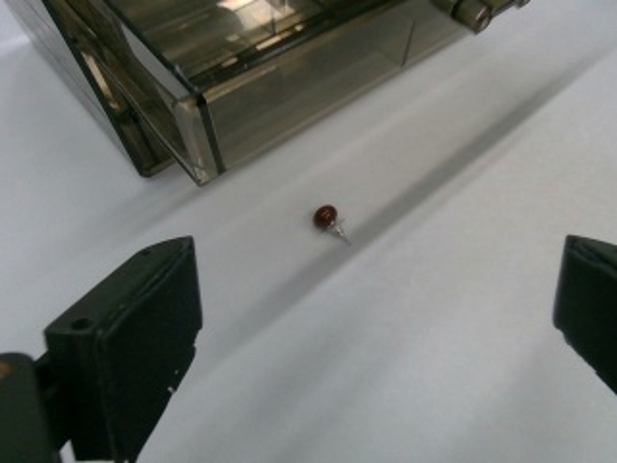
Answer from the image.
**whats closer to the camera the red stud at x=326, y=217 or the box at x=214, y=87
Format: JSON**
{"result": "box"}

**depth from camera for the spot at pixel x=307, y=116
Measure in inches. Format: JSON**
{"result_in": 4.9}

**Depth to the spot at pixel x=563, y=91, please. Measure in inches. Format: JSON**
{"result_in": 9.2}

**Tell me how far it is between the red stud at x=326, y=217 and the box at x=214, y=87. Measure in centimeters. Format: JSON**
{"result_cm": 9.6}

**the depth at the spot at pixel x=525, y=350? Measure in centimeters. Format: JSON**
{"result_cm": 15.9}

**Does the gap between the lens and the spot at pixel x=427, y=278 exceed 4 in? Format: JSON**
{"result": true}

